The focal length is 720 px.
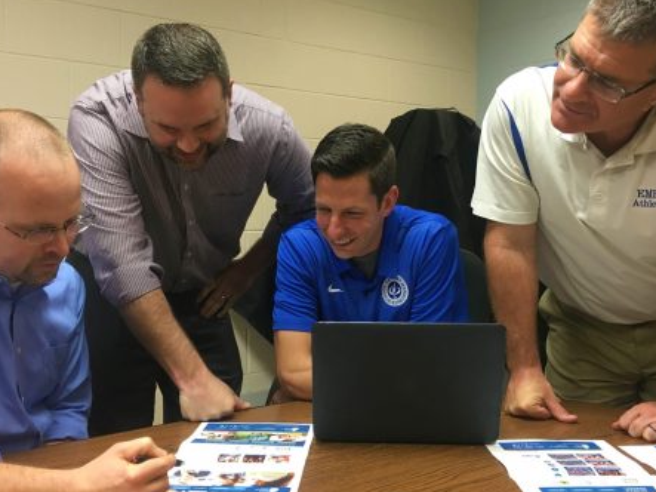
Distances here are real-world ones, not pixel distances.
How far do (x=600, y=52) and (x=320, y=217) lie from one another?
2.59 ft

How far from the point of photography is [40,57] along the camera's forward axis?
292 centimetres

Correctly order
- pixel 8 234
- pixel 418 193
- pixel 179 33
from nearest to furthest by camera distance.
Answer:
pixel 8 234 → pixel 179 33 → pixel 418 193

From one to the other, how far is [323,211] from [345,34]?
2132 millimetres

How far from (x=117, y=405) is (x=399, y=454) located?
1176 millimetres

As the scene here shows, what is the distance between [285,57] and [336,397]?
2.57 m

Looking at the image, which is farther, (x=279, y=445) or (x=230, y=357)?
(x=230, y=357)

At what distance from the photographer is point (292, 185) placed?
2.20 m

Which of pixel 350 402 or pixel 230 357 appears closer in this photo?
pixel 350 402

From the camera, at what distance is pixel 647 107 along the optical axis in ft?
4.91

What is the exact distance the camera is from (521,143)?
1.69m

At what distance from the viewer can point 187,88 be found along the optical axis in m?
1.60

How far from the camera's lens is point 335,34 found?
3.72 meters

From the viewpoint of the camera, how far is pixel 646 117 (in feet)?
5.13

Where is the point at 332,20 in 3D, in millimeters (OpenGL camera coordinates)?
(23, 1146, -3711)

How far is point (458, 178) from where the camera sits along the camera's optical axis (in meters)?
3.34

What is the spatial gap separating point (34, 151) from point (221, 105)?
0.57 meters

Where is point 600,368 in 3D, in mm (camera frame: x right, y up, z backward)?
(709, -318, -1866)

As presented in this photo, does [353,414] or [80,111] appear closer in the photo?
[353,414]

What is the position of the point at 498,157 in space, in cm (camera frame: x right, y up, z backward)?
(41, 21, -173)

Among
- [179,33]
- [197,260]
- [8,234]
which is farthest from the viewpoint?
[197,260]

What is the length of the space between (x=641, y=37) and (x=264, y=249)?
1.29m

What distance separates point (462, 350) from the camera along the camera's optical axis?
4.06 feet
